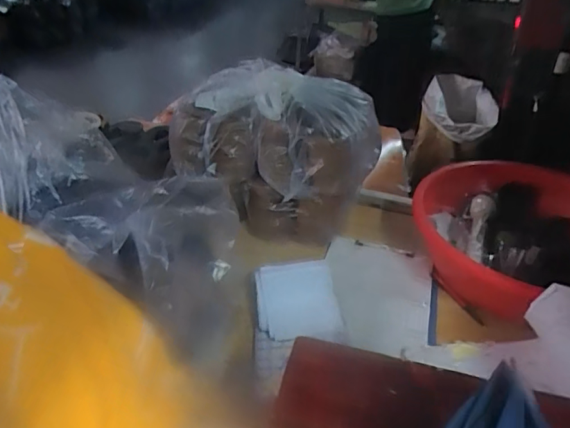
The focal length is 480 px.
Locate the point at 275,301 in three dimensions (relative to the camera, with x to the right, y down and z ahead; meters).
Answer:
(-0.016, 0.138, 0.762)

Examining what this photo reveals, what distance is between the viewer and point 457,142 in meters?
2.25

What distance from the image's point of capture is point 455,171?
0.99 m

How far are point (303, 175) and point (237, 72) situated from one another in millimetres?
306

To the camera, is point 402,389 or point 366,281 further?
point 366,281

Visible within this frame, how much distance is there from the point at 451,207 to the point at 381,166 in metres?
0.76

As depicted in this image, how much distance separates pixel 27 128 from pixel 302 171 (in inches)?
18.91

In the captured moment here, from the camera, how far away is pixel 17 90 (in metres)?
0.84

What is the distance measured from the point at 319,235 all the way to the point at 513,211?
0.42 metres

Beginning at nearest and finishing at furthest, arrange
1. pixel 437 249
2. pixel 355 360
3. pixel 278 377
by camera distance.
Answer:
pixel 355 360 → pixel 278 377 → pixel 437 249

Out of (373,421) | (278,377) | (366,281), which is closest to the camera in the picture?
(373,421)

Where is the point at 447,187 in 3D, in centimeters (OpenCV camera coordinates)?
(35.0, -5.7, 103.9)

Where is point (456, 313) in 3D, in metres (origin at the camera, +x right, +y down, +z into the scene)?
(0.307, 0.179, 0.867)

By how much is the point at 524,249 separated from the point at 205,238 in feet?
1.75

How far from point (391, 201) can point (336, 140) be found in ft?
1.08

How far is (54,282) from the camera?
250 mm

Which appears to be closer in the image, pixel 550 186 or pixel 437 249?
pixel 437 249

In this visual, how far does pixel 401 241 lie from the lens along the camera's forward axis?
992 mm

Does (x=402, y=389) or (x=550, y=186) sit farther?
(x=550, y=186)

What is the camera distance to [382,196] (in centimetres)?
116.7

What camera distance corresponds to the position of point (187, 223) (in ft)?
2.27

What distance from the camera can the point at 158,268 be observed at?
0.60m

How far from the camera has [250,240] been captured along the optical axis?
3.251 feet
